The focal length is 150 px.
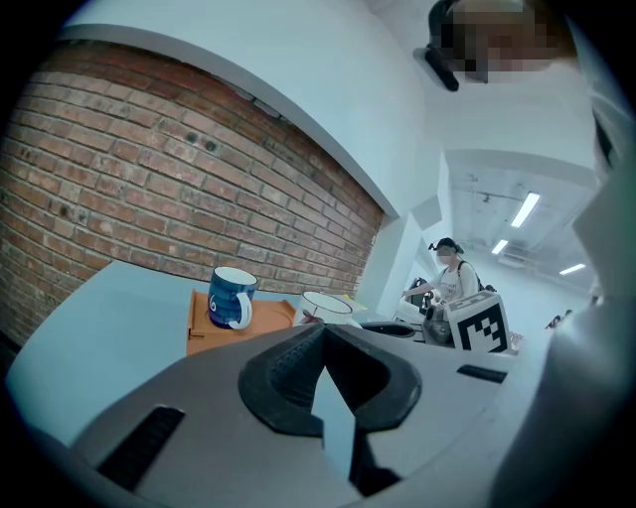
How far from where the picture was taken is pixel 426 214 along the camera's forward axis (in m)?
0.96

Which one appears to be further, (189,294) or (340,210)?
(340,210)

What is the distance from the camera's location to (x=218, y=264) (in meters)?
0.46

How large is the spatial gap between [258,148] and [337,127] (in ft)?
1.00

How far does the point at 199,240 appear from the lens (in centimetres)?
40.8

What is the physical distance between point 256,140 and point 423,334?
2.211 feet

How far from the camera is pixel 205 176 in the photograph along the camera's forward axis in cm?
37.3

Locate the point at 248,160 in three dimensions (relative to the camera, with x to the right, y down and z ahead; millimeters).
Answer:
(-245, -321, 442)

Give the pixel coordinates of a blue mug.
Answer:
[231, 297]

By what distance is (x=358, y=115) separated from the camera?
518 mm

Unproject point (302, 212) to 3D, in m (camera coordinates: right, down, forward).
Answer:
(-0.074, -0.172, 0.630)

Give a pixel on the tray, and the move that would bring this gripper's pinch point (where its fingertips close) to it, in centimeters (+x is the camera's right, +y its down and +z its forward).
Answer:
(198,333), offset (-18.2, 6.3, 5.4)

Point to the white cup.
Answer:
(323,305)

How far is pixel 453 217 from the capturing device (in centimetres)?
287.9

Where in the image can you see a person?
(452, 279)

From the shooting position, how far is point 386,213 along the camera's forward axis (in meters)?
1.04

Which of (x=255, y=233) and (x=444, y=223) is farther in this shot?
(x=444, y=223)

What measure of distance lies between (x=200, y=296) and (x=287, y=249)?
40.3 centimetres

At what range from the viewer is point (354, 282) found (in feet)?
3.29

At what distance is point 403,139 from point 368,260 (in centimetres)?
89.1

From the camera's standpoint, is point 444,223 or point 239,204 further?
point 444,223
